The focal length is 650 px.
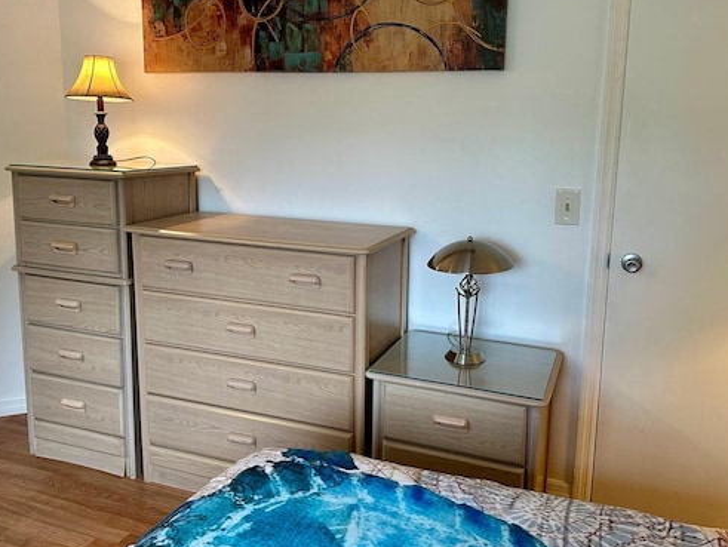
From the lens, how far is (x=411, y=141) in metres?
2.40

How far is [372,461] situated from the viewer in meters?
1.57

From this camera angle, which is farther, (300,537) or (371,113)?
(371,113)

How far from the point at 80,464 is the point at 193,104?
1541 mm

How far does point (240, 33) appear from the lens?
8.30 feet

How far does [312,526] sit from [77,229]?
164 centimetres

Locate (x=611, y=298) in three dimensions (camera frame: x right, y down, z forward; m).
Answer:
(0.84, 0.08, 2.22)

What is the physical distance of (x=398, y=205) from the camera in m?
2.47

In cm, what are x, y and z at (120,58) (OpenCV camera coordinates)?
(-105, -93, 279)

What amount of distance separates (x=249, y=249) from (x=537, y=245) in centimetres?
101

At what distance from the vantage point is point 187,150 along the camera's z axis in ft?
9.05

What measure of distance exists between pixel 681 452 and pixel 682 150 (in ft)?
3.34

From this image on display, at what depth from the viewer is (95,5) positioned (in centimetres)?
279

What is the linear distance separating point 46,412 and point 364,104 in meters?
1.79

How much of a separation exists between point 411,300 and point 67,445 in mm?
1522

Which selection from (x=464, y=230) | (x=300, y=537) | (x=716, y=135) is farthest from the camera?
(x=464, y=230)

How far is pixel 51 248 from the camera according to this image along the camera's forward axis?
2.51 m

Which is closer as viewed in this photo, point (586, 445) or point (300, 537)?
point (300, 537)

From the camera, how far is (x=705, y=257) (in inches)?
82.2

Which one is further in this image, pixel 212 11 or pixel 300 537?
pixel 212 11

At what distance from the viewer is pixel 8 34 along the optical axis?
2806mm

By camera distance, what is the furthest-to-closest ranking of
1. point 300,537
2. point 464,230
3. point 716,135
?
1. point 464,230
2. point 716,135
3. point 300,537

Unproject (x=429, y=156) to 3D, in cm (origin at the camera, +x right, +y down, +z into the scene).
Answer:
(24, -43, 239)
